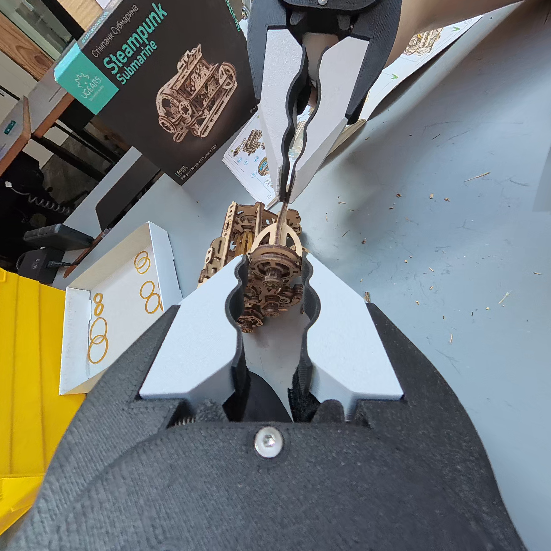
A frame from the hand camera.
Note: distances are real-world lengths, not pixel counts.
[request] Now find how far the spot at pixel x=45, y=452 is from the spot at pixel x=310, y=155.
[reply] 38.5 centimeters.
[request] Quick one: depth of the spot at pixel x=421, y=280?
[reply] 19.5 centimeters.
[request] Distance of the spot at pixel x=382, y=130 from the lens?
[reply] 25.9 centimeters.
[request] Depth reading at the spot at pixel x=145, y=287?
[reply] 34.4 centimeters.
